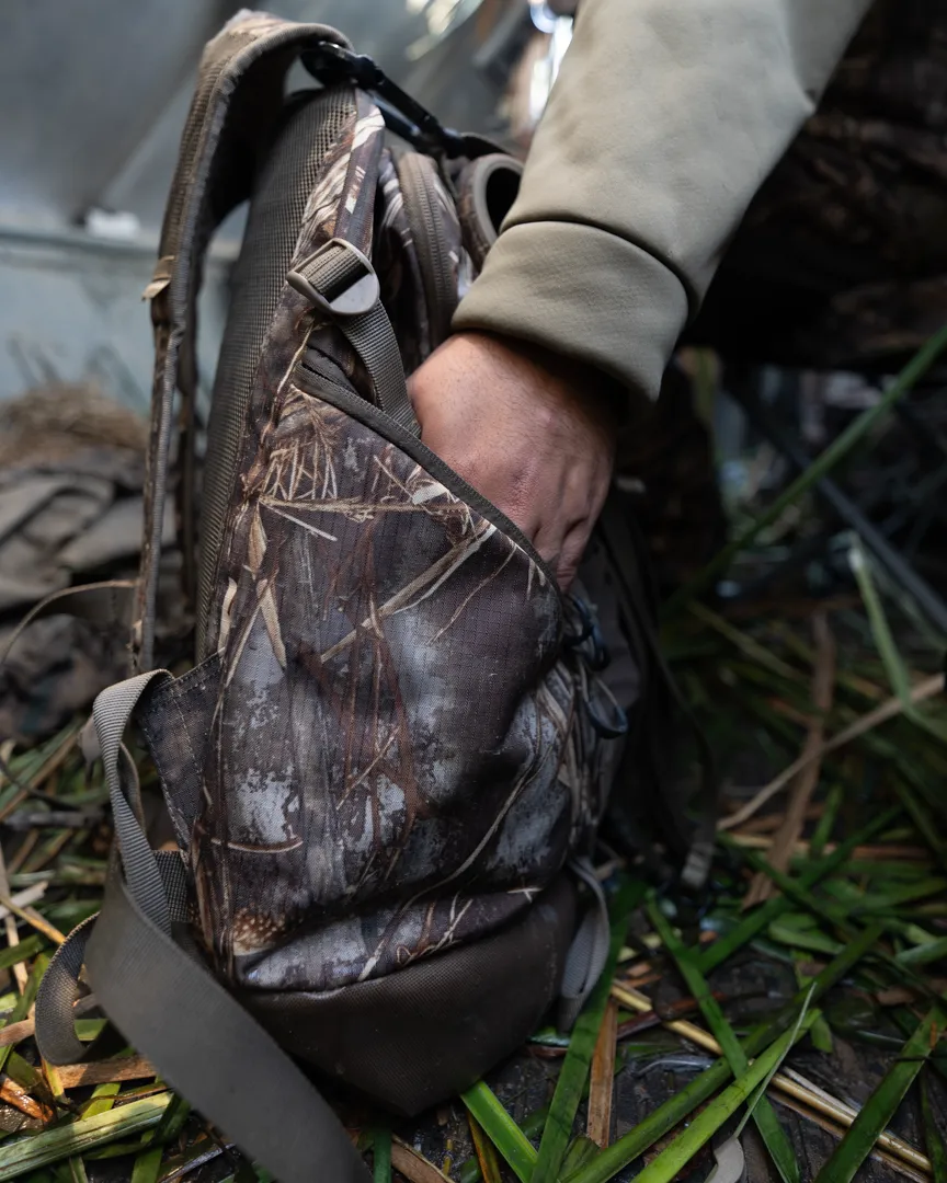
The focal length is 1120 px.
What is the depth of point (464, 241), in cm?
57.4
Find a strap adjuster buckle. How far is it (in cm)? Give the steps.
Location: (338, 279)
Endpoints: (296, 267), (379, 294)
Apparent size = √((379 - 296)² + (294 - 267)²) = 87 px
True size ≈ 3.8 cm
Distance = focal length × true size / apparent size = 1120 × 3.8 / 87 = 48.9 cm
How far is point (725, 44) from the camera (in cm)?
55.8
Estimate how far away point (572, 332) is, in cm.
52.6
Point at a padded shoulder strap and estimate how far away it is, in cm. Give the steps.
Location: (183, 244)
Endpoints: (136, 661), (250, 12)
Apparent size = √((250 - 136)² + (661 - 12)²) = 659 px
True size ≈ 33.4 cm
Distance = focal length × true size / apparent size = 1120 × 33.4 / 659 = 56.8 cm
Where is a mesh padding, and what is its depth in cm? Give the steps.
Location: (260, 307)
Endpoints: (197, 656), (316, 93)
Apparent size = √((316 - 197)² + (656 - 93)²) = 575 px
True size ≈ 29.0 cm
Distance = focal length × true size / apparent size = 1120 × 29.0 / 575 = 56.5 cm
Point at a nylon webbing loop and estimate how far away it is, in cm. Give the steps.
Location: (128, 793)
Endpoints: (116, 684), (161, 930)
Apparent size = √((161 - 116)² + (930 - 684)²) = 250 px
True size ≈ 10.3 cm
Distance = focal length × true size / apparent size = 1120 × 10.3 / 250 = 46.1 cm
